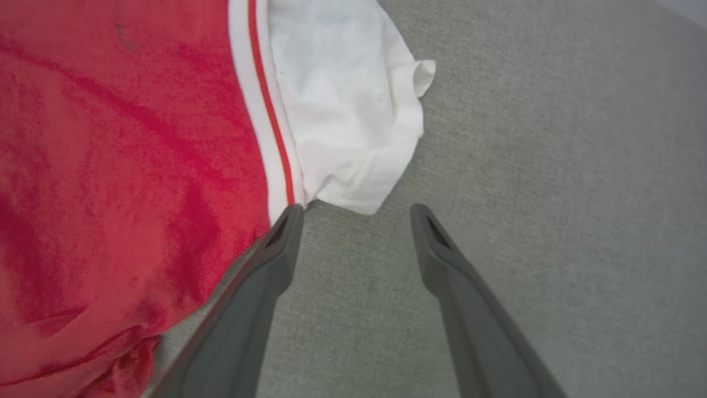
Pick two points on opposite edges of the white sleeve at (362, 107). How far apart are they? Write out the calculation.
True size ~ 7.0 cm
Edges: (284, 107), (421, 107)
Size in the image = 421 - 284 = 137 px
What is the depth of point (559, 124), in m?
0.174
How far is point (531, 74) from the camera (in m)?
0.178
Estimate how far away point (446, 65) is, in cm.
17.1
